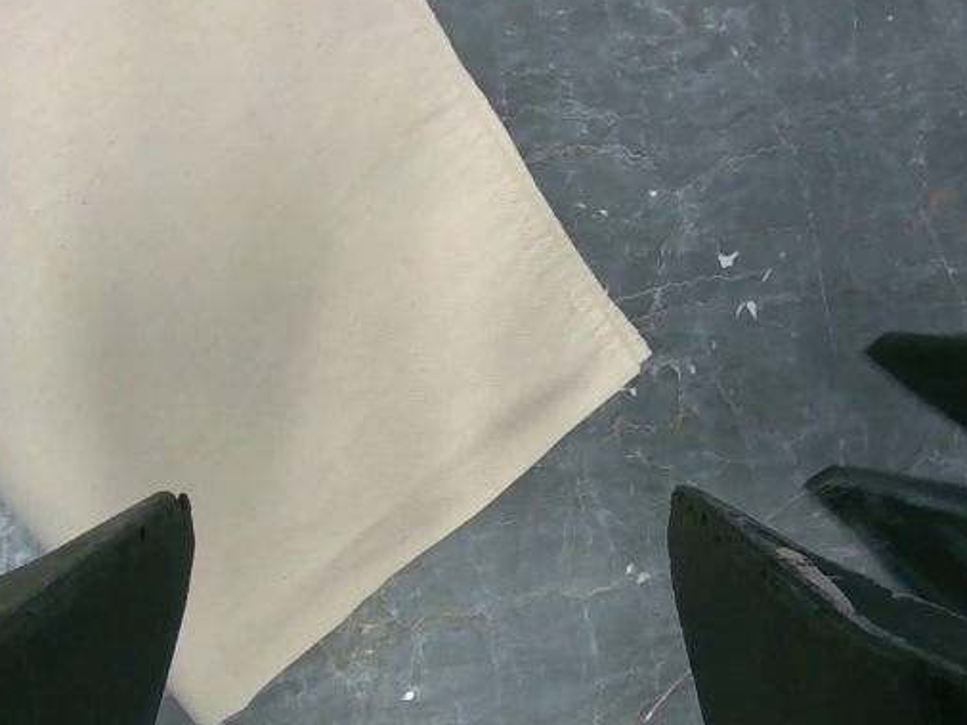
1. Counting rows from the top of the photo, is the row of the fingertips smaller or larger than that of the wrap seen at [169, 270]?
larger
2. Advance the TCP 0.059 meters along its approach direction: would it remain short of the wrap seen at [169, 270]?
yes
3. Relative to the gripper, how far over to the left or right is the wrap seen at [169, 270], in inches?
2.9 inches to the left
